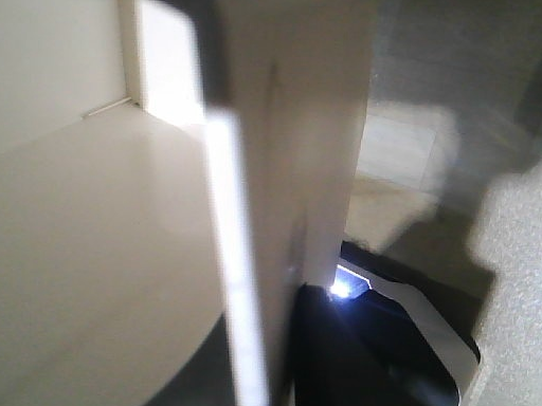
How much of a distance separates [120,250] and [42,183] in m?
0.107

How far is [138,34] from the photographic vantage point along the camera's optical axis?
519mm

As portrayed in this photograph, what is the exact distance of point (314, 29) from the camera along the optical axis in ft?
0.348

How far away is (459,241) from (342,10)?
29.48 inches

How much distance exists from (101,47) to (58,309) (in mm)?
301

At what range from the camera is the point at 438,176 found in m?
0.814

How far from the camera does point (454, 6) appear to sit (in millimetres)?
739

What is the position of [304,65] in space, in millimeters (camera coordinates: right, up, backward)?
(7, 28, -105)

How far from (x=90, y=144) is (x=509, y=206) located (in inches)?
23.12

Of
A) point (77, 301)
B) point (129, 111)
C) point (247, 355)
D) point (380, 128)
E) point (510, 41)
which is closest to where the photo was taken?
point (247, 355)

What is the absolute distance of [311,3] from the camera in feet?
0.339

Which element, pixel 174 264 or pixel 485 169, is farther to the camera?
pixel 485 169

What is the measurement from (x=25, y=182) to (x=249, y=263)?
1.171 ft

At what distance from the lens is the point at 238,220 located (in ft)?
0.254

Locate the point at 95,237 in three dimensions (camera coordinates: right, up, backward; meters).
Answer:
(-0.112, -0.022, -0.340)

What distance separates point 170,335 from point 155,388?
4.6cm

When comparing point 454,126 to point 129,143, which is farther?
point 454,126

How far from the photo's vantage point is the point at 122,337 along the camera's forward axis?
274 millimetres

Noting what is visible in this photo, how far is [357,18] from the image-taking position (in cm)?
15.1

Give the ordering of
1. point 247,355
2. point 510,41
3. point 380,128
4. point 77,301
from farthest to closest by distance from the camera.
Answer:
point 380,128 > point 510,41 > point 77,301 > point 247,355

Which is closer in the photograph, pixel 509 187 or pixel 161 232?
pixel 161 232

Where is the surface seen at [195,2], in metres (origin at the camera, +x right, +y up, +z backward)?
(-0.010, 0.026, -0.067)

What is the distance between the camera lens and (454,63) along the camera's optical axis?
76.0cm
